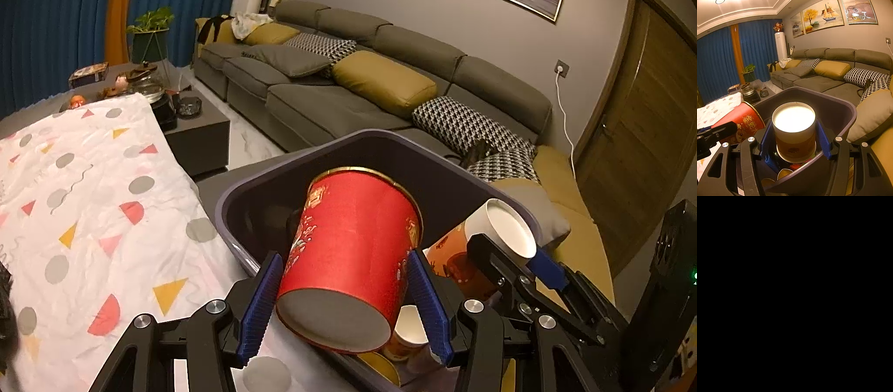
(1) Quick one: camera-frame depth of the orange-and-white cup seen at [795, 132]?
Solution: 9.1 cm from the camera.
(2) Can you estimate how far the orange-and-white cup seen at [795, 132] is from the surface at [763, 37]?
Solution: Roughly 361.1 cm in a straight line.
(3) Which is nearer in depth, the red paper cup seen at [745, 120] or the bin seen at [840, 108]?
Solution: Closer: the red paper cup
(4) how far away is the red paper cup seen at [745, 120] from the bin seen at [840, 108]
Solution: They're about 17.6 cm apart.
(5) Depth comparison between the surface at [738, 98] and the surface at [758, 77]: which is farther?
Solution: My answer is the surface at [758, 77].
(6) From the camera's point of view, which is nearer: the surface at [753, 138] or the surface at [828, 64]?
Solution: Pretty sure it's the surface at [753, 138].
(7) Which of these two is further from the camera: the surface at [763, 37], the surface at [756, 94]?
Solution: The surface at [763, 37] is deeper.
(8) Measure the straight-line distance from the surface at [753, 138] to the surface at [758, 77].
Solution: I get 337.6 cm.
